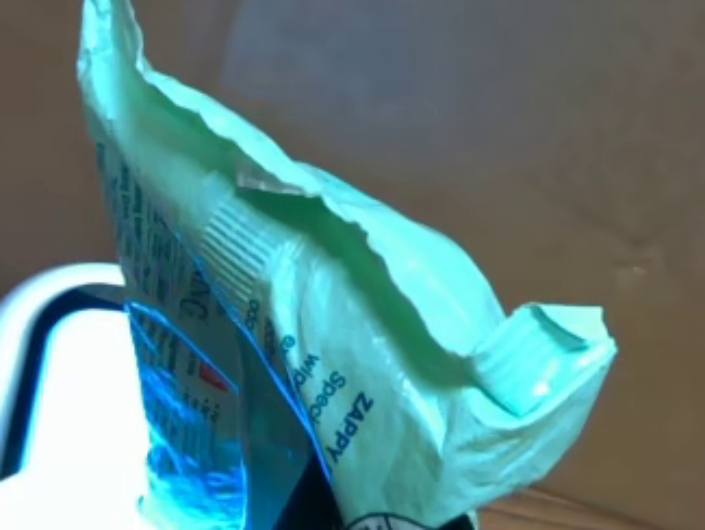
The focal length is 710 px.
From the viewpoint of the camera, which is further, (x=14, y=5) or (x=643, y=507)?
(x=643, y=507)

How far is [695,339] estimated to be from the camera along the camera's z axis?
24.0 centimetres

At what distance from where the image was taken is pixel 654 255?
222 millimetres

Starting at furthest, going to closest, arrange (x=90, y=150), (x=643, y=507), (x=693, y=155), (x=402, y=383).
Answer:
(x=643, y=507), (x=90, y=150), (x=693, y=155), (x=402, y=383)

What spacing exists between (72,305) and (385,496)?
0.116 meters

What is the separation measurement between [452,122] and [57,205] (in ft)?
0.460

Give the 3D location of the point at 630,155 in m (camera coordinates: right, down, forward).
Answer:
(0.082, -0.032, 0.201)

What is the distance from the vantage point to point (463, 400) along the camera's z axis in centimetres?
7.6

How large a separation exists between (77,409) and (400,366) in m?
0.106

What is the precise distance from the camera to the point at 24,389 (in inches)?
6.23

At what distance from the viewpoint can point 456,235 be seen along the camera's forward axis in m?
0.229

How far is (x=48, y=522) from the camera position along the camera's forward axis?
0.485 ft

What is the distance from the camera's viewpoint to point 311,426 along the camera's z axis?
82 mm

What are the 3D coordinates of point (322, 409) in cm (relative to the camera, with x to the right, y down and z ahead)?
(-0.3, 1.6, 8.1)

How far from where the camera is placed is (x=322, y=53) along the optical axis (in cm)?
19.6

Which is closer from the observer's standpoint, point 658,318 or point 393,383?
point 393,383

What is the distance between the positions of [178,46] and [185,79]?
10 mm
